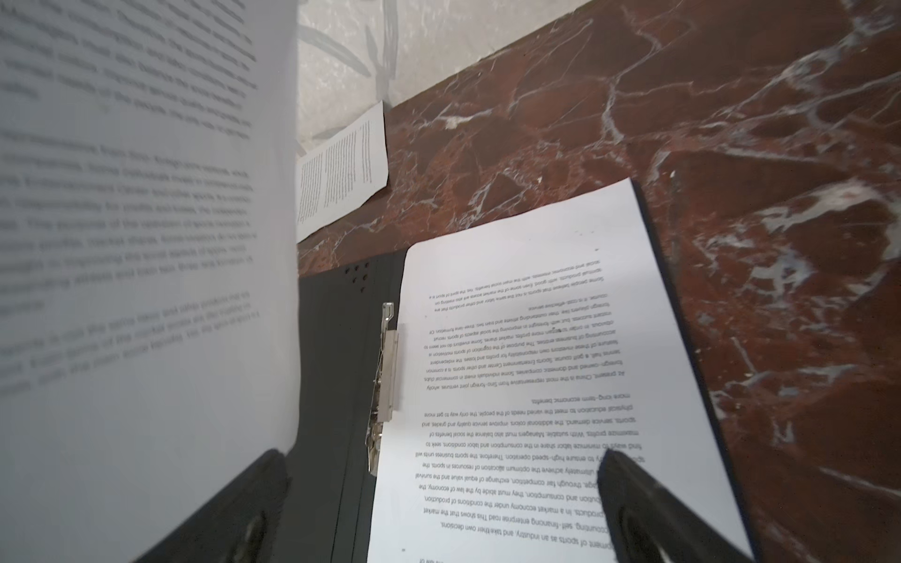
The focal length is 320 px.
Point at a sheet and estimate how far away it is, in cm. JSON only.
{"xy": [545, 368], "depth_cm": 22.3}
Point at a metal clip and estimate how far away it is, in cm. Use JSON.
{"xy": [383, 390], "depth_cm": 27.8}
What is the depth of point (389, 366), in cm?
28.5
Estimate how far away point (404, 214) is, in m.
0.37
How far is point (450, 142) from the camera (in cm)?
39.0
